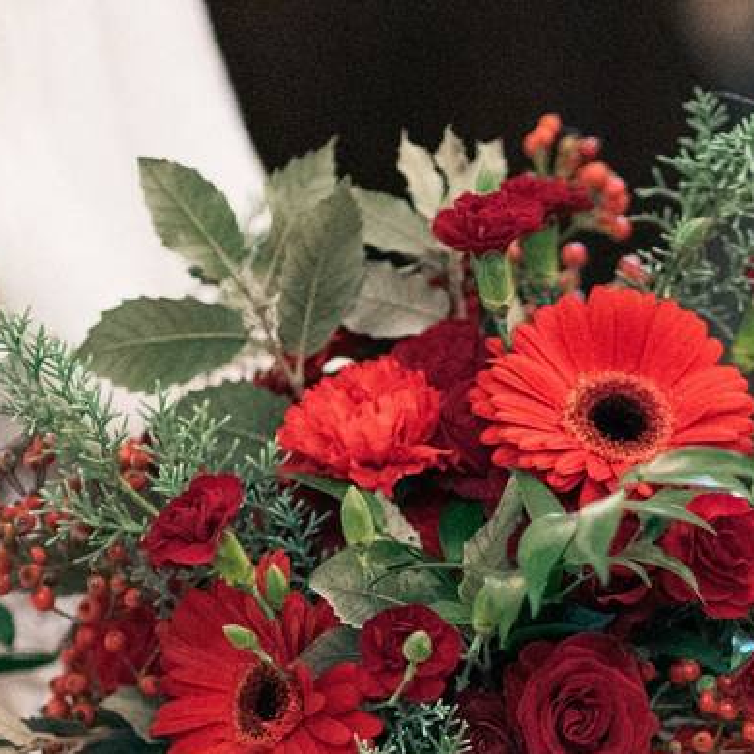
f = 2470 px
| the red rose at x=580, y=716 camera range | 78 centimetres |
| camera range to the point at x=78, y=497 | 82 centimetres |
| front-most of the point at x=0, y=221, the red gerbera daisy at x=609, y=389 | the red gerbera daisy at x=609, y=389 |
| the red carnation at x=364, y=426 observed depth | 79 centimetres |
